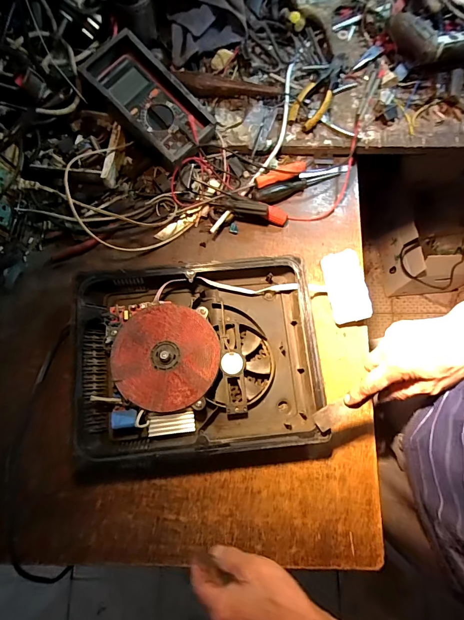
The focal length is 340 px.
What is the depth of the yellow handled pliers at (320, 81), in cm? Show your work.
Edge pixels: (334, 57), (308, 132)
True size across the view ≈ 13.7 cm
Size in pixels = sqrt((334 - 308)^2 + (132 - 57)^2) = 79 px
Distance = focal length * true size / size in pixels = 340 * 13.7 / 79 = 59.0 cm
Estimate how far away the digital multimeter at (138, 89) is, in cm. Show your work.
Edge pixels: (97, 49), (195, 151)
True size across the view ≈ 23.0 cm
Size in pixels = sqrt((195 - 97)^2 + (151 - 49)^2) = 141 px
Distance = focal length * true size / size in pixels = 340 * 23.0 / 141 = 55.5 cm
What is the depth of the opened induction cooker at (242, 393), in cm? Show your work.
Edge pixels: (75, 361), (320, 362)
True size across the view ≈ 35.0 cm
Size in pixels = sqrt((320 - 75)^2 + (362 - 361)^2) = 245 px
Distance = focal length * true size / size in pixels = 340 * 35.0 / 245 = 48.6 cm
